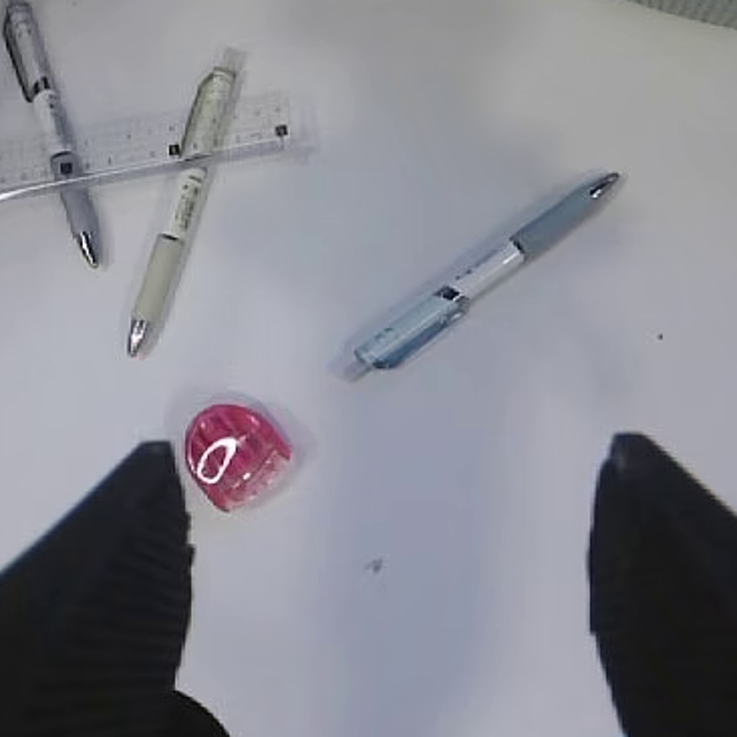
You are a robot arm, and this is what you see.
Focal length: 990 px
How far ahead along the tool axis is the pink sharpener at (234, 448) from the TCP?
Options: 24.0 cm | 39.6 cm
24.0 cm
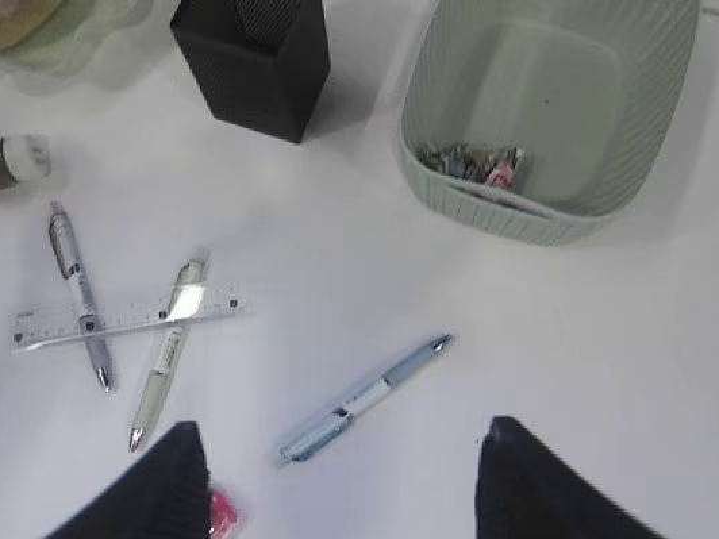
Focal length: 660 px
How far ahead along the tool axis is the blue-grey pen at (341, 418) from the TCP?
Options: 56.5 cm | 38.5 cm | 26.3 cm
26.3 cm
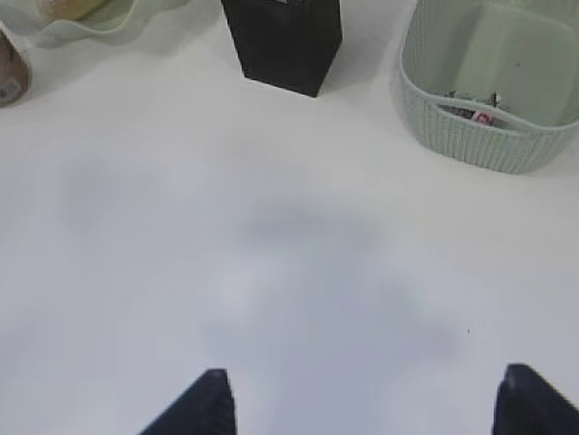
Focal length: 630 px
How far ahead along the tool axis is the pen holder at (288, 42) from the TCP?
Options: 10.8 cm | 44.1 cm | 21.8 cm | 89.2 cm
44.1 cm
